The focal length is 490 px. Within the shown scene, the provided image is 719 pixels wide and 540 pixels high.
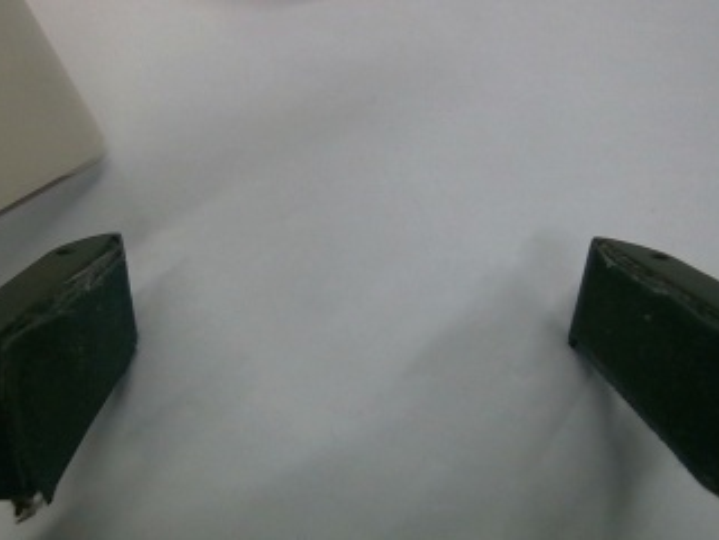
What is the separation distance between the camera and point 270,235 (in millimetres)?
105

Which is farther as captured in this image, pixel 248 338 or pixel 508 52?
pixel 508 52

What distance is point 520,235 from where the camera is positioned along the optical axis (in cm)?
11.3

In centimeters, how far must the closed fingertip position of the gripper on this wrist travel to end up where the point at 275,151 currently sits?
4.1

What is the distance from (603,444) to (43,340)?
97 mm

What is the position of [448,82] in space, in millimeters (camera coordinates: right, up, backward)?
(23, 49, -130)

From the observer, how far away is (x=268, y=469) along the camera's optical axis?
0.086 meters

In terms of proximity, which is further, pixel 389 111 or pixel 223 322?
pixel 389 111

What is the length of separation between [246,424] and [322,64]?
0.092 metres

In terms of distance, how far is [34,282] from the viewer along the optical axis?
0.066 m

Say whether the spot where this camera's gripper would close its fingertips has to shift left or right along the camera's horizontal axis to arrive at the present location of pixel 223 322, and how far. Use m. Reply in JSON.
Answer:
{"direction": "left", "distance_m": 0.028}

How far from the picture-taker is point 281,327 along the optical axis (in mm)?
97

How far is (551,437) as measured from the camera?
0.095 metres

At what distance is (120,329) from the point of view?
0.079 meters

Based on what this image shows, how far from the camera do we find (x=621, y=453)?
0.308 feet

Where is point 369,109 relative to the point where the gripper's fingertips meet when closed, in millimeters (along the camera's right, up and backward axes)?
(2, 48, -9)

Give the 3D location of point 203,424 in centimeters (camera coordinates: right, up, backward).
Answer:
(-2.9, -2.8, -8.8)

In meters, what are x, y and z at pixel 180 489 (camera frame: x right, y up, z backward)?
(-0.031, -0.038, -0.083)

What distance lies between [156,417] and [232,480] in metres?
0.018

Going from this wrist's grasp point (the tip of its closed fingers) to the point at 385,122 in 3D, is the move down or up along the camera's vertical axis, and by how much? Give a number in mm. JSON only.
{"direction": "up", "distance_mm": 44}

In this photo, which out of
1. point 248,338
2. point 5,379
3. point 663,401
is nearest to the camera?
point 5,379

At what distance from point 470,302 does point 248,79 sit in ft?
0.256

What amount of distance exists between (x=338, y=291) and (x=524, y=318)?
0.039 metres

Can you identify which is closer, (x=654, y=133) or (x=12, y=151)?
(x=12, y=151)

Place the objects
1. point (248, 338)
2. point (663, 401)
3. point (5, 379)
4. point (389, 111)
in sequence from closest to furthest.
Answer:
point (5, 379) < point (663, 401) < point (248, 338) < point (389, 111)

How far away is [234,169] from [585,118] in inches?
3.55

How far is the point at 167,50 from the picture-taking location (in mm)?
124
